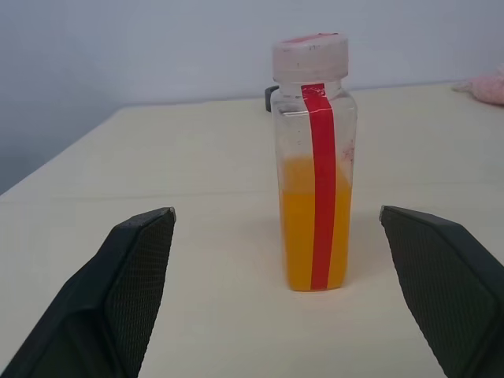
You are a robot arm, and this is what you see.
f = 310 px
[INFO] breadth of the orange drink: 1.6 inches
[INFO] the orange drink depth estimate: 7.3 inches
